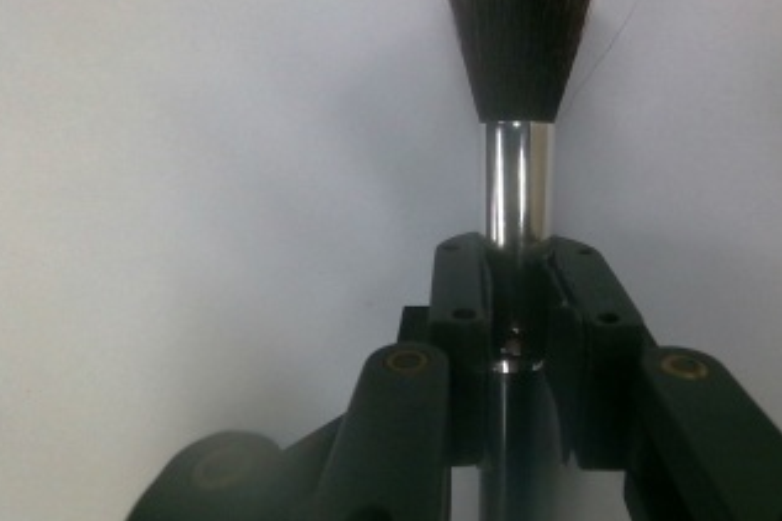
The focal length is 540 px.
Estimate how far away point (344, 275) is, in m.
0.121
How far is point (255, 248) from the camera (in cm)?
12.4
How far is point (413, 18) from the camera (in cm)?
11.4
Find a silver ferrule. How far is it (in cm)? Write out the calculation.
Location: (519, 141)
Opposite edges: (519, 122), (519, 253)
Span in pixels = 253 − 122 = 131 px
Physical span ≈ 2.0 cm
Distance from the camera = focal length × physical span / span in pixels = 540 × 2.0 / 131 = 8.2 cm
